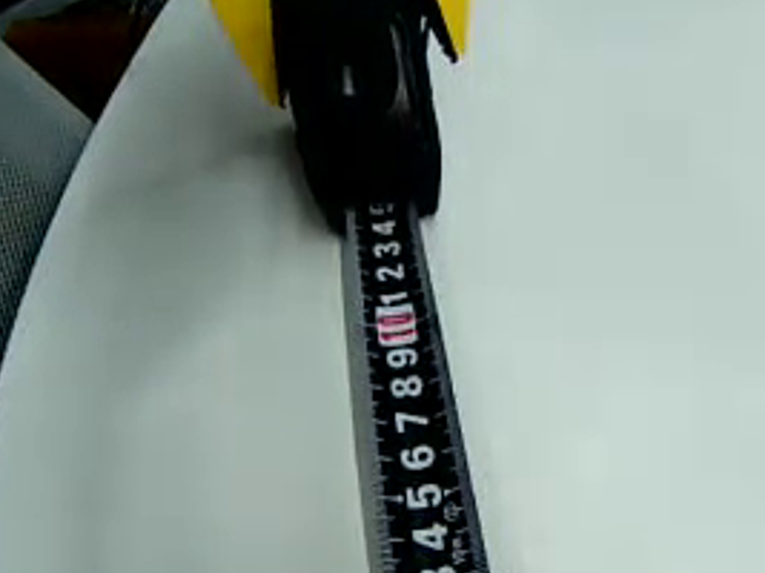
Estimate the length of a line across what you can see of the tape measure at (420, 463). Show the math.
Real span ≈ 2.4 cm
Opposite edges: (363, 476), (464, 455)
Apparent span = √((464 - 363)² + (476 - 455)²) = 103 px
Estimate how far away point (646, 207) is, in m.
0.200
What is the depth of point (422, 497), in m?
0.134
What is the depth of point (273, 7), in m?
0.168
